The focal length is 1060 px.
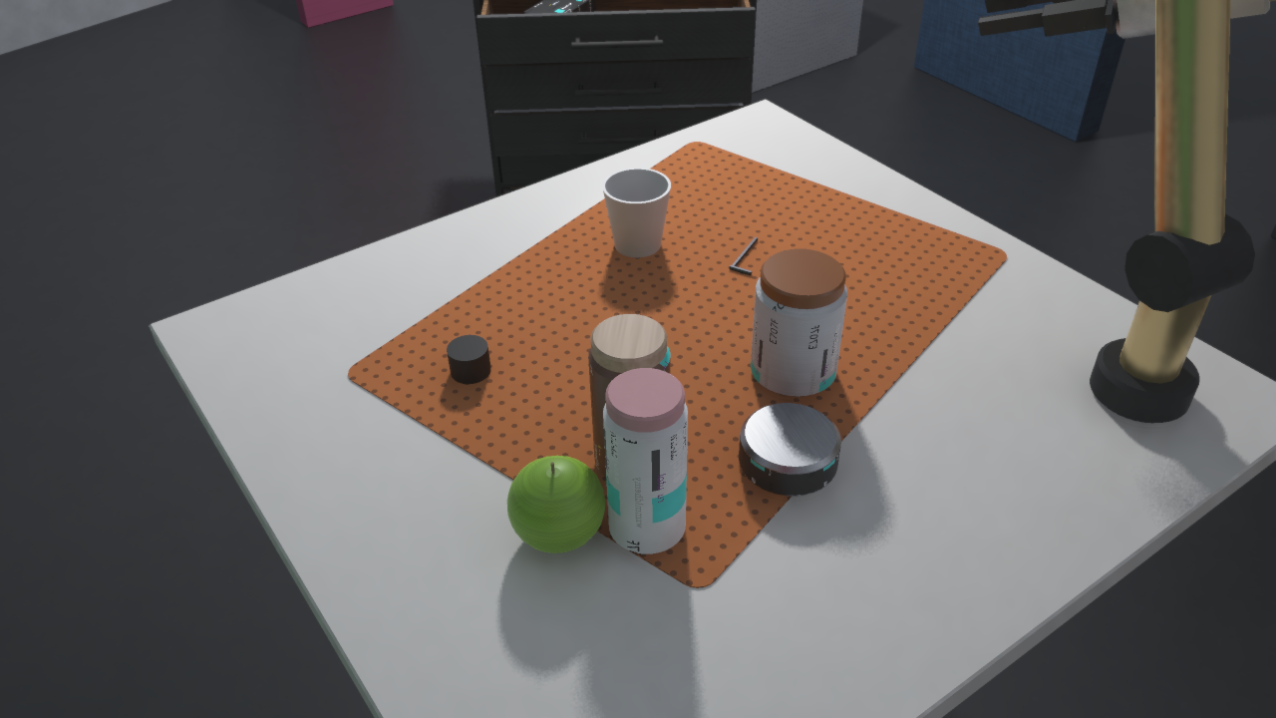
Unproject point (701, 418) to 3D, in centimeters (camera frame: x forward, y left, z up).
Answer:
(96.6, -5.7, -5.4)

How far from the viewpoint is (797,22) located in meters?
2.75

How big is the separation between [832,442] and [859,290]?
270 millimetres

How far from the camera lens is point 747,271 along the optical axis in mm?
1132

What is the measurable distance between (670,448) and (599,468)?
0.15m

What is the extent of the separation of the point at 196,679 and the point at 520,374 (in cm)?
79.4

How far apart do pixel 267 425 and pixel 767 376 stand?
0.46 metres

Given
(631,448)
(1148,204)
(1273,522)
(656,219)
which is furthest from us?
(1148,204)

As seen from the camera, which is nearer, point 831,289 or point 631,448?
point 631,448

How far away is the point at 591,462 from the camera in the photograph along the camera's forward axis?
3.037 ft

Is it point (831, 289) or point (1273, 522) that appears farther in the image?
point (1273, 522)

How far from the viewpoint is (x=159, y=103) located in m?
2.81

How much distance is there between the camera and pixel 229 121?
8.942ft

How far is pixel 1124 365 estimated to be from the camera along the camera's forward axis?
95.5cm

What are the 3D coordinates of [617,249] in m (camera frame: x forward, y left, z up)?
(1.171, 0.022, 0.120)

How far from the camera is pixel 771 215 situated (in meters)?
1.22

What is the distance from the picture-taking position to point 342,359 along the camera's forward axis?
1.04m
